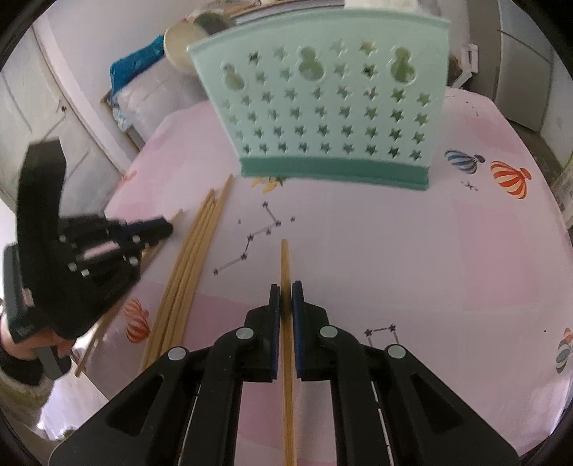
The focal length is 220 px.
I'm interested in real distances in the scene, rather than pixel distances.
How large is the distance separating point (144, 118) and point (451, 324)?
47.60 inches

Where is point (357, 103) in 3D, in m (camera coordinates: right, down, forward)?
(0.051, -0.092, 0.126)

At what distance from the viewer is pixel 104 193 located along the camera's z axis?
1347 millimetres

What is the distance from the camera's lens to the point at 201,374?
6.4cm

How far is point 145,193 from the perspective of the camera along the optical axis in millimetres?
266

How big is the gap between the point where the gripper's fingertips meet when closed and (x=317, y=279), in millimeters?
28

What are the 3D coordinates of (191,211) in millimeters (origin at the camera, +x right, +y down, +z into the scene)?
(-97, -26, 216)

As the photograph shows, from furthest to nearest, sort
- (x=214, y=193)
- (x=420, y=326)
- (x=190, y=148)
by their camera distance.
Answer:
(x=190, y=148) → (x=214, y=193) → (x=420, y=326)

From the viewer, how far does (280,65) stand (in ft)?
0.378

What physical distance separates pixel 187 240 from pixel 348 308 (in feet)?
0.486

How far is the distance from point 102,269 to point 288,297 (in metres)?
0.131

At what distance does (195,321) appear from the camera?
148 mm

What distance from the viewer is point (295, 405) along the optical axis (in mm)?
102

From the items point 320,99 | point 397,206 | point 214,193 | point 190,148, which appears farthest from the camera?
point 190,148

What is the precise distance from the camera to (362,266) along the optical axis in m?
0.143

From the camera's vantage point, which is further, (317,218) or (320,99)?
(317,218)

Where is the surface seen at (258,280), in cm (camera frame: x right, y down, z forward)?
(-1.8, 3.1, 15.6)

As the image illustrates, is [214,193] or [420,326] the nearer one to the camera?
[420,326]

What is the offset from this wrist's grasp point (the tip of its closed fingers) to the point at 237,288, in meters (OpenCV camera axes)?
(-0.034, 0.001, 0.027)

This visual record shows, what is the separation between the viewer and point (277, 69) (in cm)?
11.8

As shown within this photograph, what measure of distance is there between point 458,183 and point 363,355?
0.192 m

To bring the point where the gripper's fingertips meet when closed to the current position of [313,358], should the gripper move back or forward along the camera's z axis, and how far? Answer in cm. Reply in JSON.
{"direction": "back", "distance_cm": 6.0}

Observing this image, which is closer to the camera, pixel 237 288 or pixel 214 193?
pixel 237 288

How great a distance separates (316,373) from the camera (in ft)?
0.216

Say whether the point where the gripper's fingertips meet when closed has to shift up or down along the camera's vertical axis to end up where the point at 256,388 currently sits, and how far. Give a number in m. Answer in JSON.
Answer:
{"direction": "down", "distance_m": 0.058}

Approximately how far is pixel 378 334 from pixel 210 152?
11.10 inches
